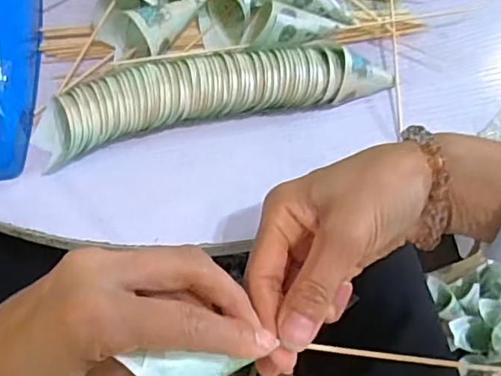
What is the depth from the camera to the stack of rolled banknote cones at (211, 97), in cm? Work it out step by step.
Edges: (32, 140), (370, 62)
Actual size across the view ≈ 24.5 cm
Size in pixels = √((370 − 32)² + (140 − 62)²) = 347 px
Focal length ≈ 550 px
Depth = focal length × actual size / size in pixels = 550 × 24.5 / 347 = 38.8 cm
